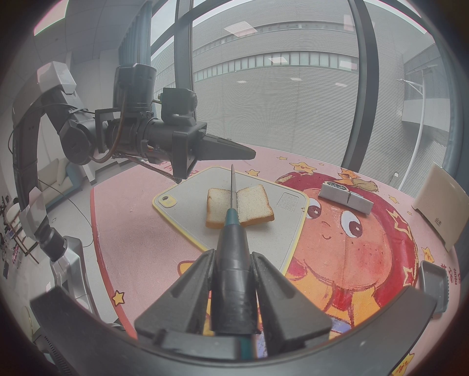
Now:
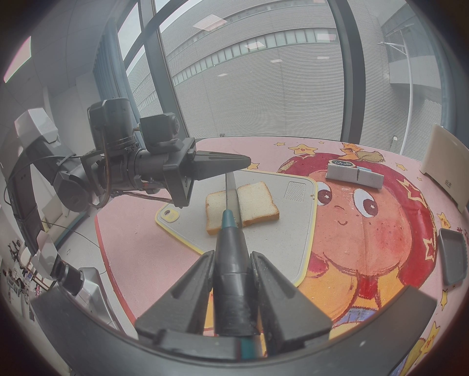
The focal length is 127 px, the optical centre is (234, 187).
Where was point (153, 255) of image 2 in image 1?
[144, 234]
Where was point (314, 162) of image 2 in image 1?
[311, 181]
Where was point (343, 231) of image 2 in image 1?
[325, 244]
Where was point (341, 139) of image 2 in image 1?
[342, 166]
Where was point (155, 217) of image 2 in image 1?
[152, 201]
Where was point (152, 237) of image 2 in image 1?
[146, 218]
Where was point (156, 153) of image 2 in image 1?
moved
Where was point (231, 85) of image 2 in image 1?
[248, 93]
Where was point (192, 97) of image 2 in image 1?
[208, 97]
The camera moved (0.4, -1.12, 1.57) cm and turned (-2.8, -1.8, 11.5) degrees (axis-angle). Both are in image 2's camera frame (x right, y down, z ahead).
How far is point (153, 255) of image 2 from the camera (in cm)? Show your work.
Match in image 1: (144, 234)
Lens distortion: too large to triangulate
Estimated depth ≈ 15.4 cm
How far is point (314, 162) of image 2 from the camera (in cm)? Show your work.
Match in image 1: (311, 181)
Lens distortion: too large to triangulate
Estimated depth ≈ 26.4 cm
